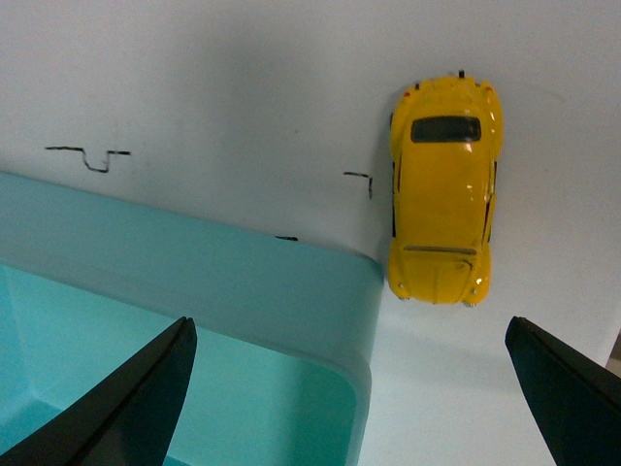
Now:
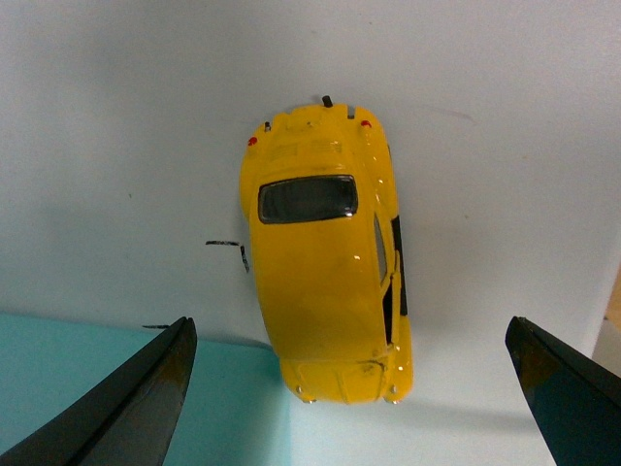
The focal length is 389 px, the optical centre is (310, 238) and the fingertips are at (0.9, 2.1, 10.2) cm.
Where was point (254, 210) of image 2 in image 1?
[407, 135]
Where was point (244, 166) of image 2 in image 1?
[398, 110]
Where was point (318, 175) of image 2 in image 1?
[456, 115]
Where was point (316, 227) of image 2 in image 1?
[450, 147]
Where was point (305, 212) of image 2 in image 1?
[444, 137]
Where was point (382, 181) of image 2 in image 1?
[494, 130]
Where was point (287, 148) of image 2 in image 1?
[434, 98]
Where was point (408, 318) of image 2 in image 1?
[489, 248]
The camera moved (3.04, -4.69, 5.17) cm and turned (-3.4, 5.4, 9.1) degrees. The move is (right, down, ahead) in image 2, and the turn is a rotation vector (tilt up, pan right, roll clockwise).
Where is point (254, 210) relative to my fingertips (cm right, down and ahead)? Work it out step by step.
Same point in image 1: (407, 135)
Lens distortion: small
Corrected for the turn = (407, 135) rotated by (3.4, -5.4, -9.1) degrees = (351, 101)
Parallax in y = 101 − 210 = -109 px
Pixels from centre = 101 − 238 = -137 px
Depth = (focal length × move down − pixels from centre × move ahead) / parallax = (389 × (-4.69) − (-137) × 5.17) / (-109) = (-1824.41 − (-708.29)) / (-109) = -1116.12 / (-109) = 10.2 cm
Right of the camera = (x − centre x) × depth / focal length = (254 − 310) × 10.2 / 389 = -1.5 cm
Down from the camera = (y − centre y) × depth / focal length = (210 − 238) × 10.2 / 389 = -0.7 cm
Offset = (right, down, depth) − fingertips = (-1.5, -0.7, 10.2) − (0.9, 2.1, 10.2) = (-2.4, -2.8, 0.0) cm
Between the fingers? no
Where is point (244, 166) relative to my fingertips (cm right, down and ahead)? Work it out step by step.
Same point in image 1: (398, 110)
Lens distortion: small
Corrected for the turn = (398, 110) rotated by (3.4, -5.4, -9.1) degrees = (339, 76)
Parallax in x = 339 − 244 = 95 px
Pixels from centre = 339 − 310 = 29 px
Depth = (focal length × move right − pixels from centre × move ahead) / parallax = (389 × 3.04 − 29 × 5.17) / 95 = (1182.56 − 149.93) / 95 = 1032.63 / 95 = 10.9 cm
Right of the camera = (x − centre x) × depth / focal length = (244 − 310) × 10.9 / 389 = -1.8 cm
Down from the camera = (y − centre y) × depth / focal length = (166 − 238) × 10.9 / 389 = -2.0 cm
Offset = (right, down, depth) − fingertips = (-1.8, -2.0, 10.9) − (0.9, 2.1, 10.2) = (-2.7, -4.1, 0.7) cm
Between the fingers? no
